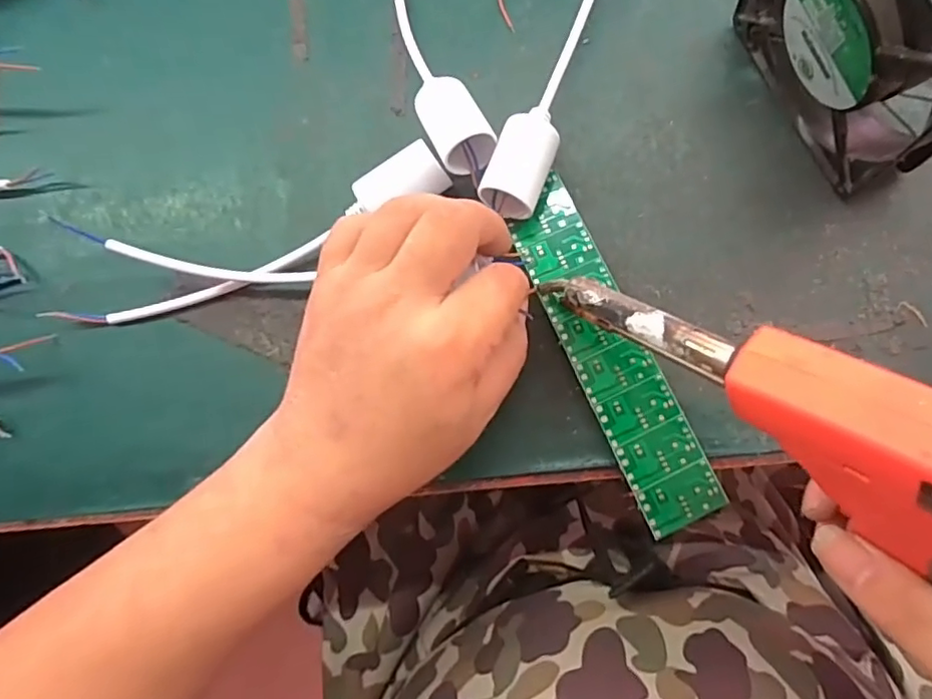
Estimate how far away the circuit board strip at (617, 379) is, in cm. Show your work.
Opposite edges: (536, 209), (694, 523)
Actual size ≈ 16.4 cm
Size in the image = √((694 - 536)² + (523 - 209)²) = 352 px
Focal length ≈ 590 px
Distance = focal length × actual size / size in the image = 590 × 16.4 / 352 = 27.5 cm
